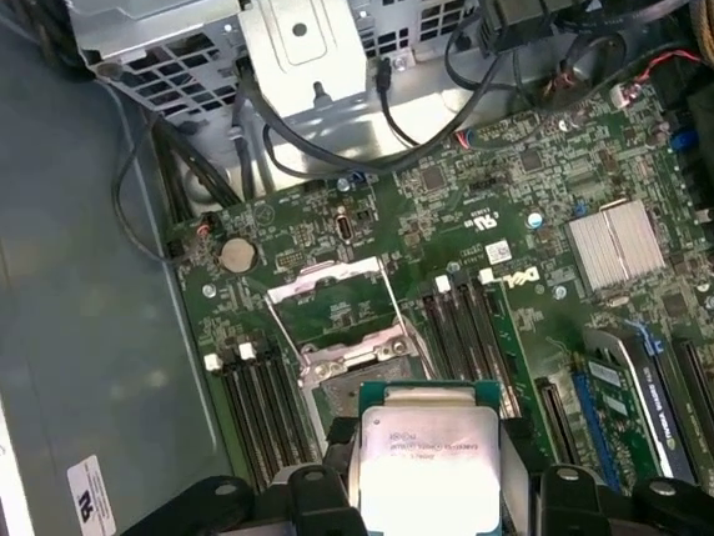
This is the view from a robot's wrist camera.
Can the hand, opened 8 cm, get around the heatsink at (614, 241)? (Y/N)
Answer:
Y
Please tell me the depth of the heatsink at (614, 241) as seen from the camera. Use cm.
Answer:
The distance between the camera and the heatsink at (614, 241) comes out to 27.8 cm.
